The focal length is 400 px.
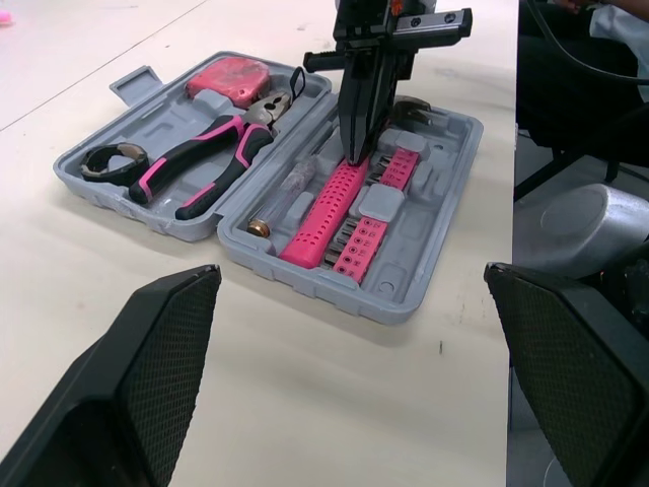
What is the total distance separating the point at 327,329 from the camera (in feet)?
0.660

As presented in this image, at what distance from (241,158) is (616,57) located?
3.075 ft

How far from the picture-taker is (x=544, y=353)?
0.078 meters

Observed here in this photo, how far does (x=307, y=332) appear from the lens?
0.656 feet

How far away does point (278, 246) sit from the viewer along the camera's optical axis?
0.225 meters

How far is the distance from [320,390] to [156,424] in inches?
4.83

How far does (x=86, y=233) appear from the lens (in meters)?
0.239

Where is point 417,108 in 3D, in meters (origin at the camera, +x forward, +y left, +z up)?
(0.313, -0.073, 0.110)

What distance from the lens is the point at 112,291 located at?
0.212 m

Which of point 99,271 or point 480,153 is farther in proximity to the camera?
point 480,153

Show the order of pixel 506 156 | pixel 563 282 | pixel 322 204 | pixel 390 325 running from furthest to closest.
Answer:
pixel 506 156 > pixel 322 204 > pixel 390 325 > pixel 563 282

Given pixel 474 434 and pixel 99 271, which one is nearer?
pixel 474 434

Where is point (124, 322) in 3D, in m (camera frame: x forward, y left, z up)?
(0.067, 0.035, -0.013)

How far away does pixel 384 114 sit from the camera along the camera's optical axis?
10.17 inches

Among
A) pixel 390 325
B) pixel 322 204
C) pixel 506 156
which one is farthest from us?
pixel 506 156

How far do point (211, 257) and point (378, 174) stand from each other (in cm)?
12.3

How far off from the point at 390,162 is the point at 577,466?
223mm

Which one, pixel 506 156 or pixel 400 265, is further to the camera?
pixel 506 156

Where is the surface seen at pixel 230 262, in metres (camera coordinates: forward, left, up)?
(0.227, 0.054, -0.009)

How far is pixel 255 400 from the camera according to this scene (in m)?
0.178

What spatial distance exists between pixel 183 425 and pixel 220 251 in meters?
0.160

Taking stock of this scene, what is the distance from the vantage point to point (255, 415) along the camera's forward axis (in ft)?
0.571

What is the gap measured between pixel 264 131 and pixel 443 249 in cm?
15.2
